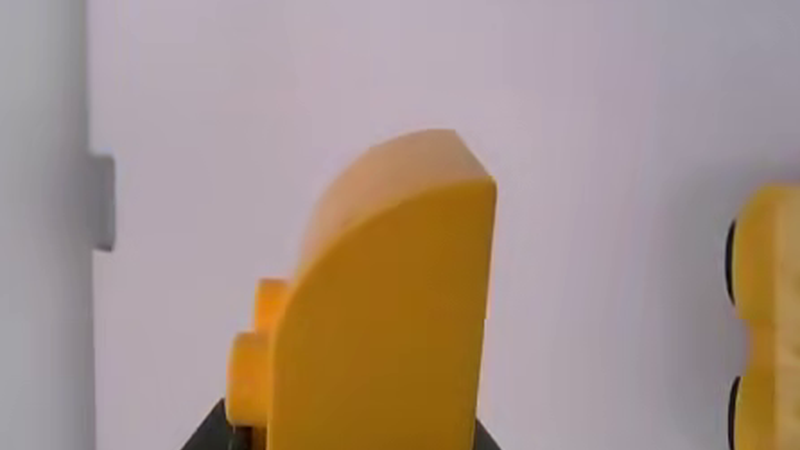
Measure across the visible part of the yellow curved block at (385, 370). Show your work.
True span: about 2.2 cm
Opposite edges: (234, 356), (477, 379)
Apparent span = sqrt((477 - 234)^2 + (379 - 356)^2) = 244 px
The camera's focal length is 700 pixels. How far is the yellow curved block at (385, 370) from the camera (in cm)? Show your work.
Depth = focal length * true span / apparent span = 700 * 2.2 / 244 = 6.3 cm
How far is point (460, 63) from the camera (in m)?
0.284
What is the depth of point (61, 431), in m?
0.507
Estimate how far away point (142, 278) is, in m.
0.450
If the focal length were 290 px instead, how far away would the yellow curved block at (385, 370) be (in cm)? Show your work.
Depth = focal length * true span / apparent span = 290 * 2.2 / 244 = 2.6 cm
